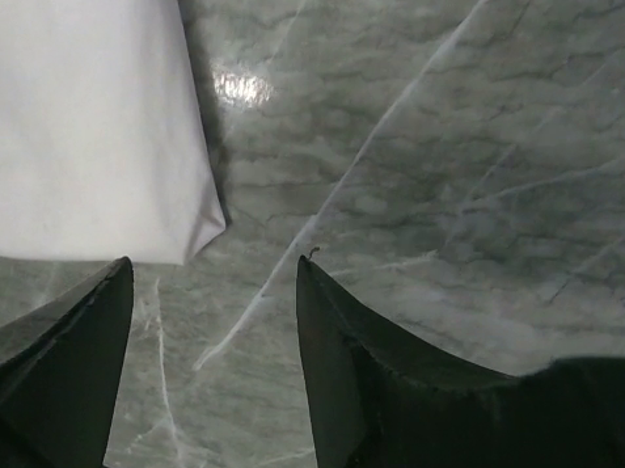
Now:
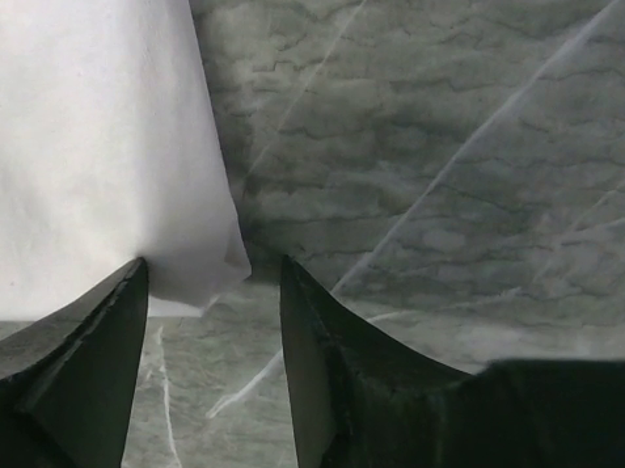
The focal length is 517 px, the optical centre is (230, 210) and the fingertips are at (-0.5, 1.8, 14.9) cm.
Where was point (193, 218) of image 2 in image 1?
[178, 177]
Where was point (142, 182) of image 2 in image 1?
[142, 146]
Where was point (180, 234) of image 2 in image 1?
[168, 189]
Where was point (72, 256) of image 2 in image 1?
[91, 206]
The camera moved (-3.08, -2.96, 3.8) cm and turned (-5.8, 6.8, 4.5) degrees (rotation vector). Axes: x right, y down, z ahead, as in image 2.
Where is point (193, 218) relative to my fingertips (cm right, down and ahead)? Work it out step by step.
In image 1: (178, 177)
Lens distortion: small
With the camera's turn undone = (178, 177) rotated by (5.8, -6.8, -4.5) degrees = (109, 130)
Parallax in y = 130 - 218 = -88 px
Pixels from centre = 130 - 210 = -80 px
Depth = (focal length × move down - pixels from centre × move ahead) / parallax = (517 × (-2.96) - (-80) × 3.8) / (-88) = (-1530.32 - (-304)) / (-88) = -1226.32 / (-88) = 13.9 cm
Right of the camera = (x - centre x) × depth / focal length = (193 - 230) × 13.9 / 517 = -1.0 cm
Down from the camera = (y - centre y) × depth / focal length = (218 - 210) × 13.9 / 517 = 0.2 cm
Offset = (right, down, depth) - fingertips = (-1.0, 0.2, 13.9) - (-0.5, 1.8, 14.9) = (-0.5, -1.6, -1.0) cm
Is that point where the fingertips would close? maybe
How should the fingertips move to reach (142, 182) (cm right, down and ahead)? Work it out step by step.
In image 1: (142, 146)
Lens distortion: small
With the camera's turn undone = (142, 146) rotated by (5.8, -6.8, -4.5) degrees = (68, 99)
Parallax in y = 99 - 182 = -83 px
Pixels from centre = 99 - 210 = -111 px
Depth = (focal length × move down - pixels from centre × move ahead) / parallax = (517 × (-2.96) - (-111) × 3.8) / (-83) = (-1530.32 - (-421.8)) / (-83) = -1108.52 / (-83) = 13.4 cm
Right of the camera = (x - centre x) × depth / focal length = (142 - 230) × 13.4 / 517 = -2.3 cm
Down from the camera = (y - centre y) × depth / focal length = (182 - 210) × 13.4 / 517 = -0.7 cm
Offset = (right, down, depth) - fingertips = (-2.3, -0.7, 13.4) - (-0.5, 1.8, 14.9) = (-1.8, -2.5, -1.5) cm
Is that point where the fingertips would close? no
